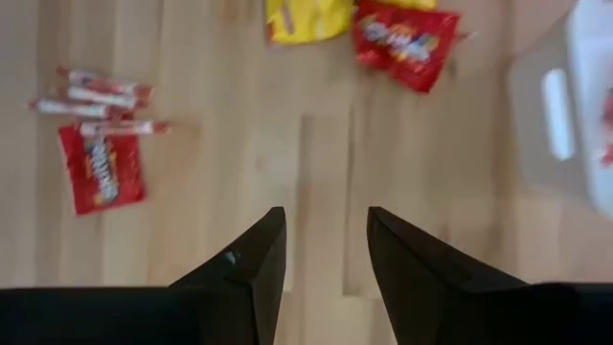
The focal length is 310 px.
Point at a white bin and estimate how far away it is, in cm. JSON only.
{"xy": [560, 78], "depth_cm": 19.2}
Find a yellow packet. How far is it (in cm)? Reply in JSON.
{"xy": [303, 20], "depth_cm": 26.4}
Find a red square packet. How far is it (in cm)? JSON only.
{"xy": [102, 157], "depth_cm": 28.0}
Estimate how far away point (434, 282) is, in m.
0.068
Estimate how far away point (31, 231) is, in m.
0.292
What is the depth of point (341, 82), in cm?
26.9
